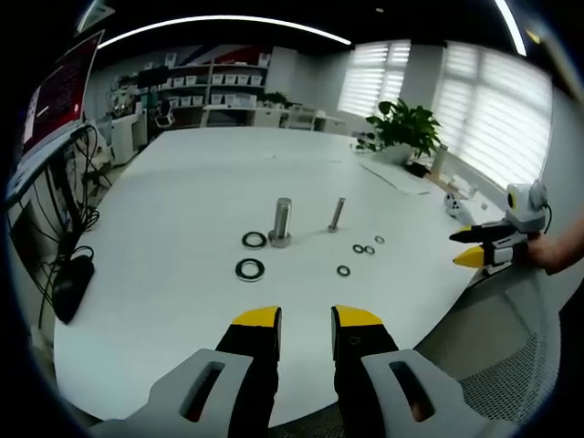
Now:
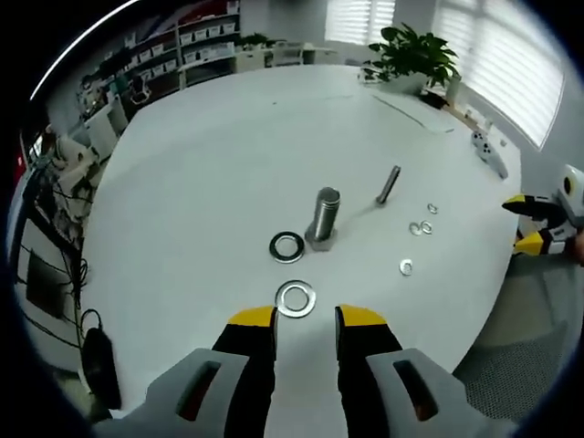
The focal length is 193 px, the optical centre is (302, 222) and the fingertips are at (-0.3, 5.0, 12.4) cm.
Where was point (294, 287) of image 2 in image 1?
[251, 263]
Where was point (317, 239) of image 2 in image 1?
[275, 237]
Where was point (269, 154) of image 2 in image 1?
[259, 188]
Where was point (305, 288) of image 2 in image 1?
[258, 265]
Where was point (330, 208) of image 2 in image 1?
[284, 210]
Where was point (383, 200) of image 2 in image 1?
[334, 226]
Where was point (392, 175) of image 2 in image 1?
[339, 205]
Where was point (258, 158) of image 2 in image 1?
[250, 189]
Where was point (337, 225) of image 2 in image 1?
[291, 231]
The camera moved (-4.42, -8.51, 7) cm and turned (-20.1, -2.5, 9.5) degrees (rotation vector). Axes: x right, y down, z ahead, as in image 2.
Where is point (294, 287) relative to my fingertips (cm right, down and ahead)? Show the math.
Same point in image 1: (251, 263)
Lens distortion: small
Corrected for the turn = (251, 263) rotated by (20.1, 2.5, -9.5) degrees = (262, 202)
Parallax in y = 202 − 287 = -85 px
Pixels from centre = 202 − 222 = -20 px
Depth = (focal length × move down − pixels from centre × move ahead) ÷ parallax = (193 × (-8.51) − (-20) × 7) ÷ (-85) = (-1642.43 − (-140)) ÷ (-85) = -1502.43 ÷ (-85) = 17.7 cm
Right of the camera ≈ -0.7 cm
Down from the camera ≈ 6.2 cm
From the fingertips = (right, down, depth) − fingertips = (-0.7, 6.2, 17.7) − (-0.3, 5.0, 12.4) = (-0.4, 1.2, 5.3) cm
Is that point where the fingertips would close? no
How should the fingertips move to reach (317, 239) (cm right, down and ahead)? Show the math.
Same point in image 1: (275, 237)
Lens distortion: small
Corrected for the turn = (275, 237) rotated by (20.1, 2.5, -9.5) degrees = (280, 172)
Parallax in y = 172 − 239 = -67 px
Pixels from centre = 172 − 222 = -50 px
Depth = (focal length × move down − pixels from centre × move ahead) ÷ parallax = (193 × (-8.51) − (-50) × 7) ÷ (-67) = (-1642.43 − (-350)) ÷ (-67) = -1292.43 ÷ (-67) = 19.3 cm
Right of the camera = (x − centre x) × depth ÷ focal length = (317 − 302) × 19.3 ÷ 193 = 1.5 cm
Down from the camera = (y − centre y) × depth ÷ focal length = (239 − 222) × 19.3 ÷ 193 = 1.7 cm
From the fingertips = (right, down, depth) − fingertips = (1.5, 1.7, 19.3) − (-0.3, 5.0, 12.4) = (1.8, -3.3, 6.9) cm
Is that point where the fingertips would close? no
